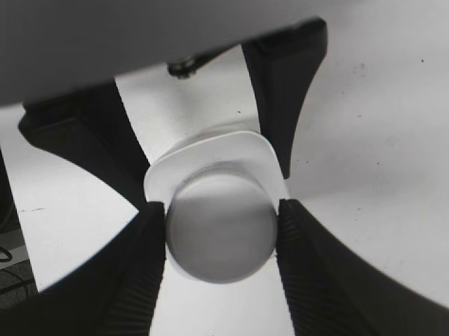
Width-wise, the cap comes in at 0.037 m.
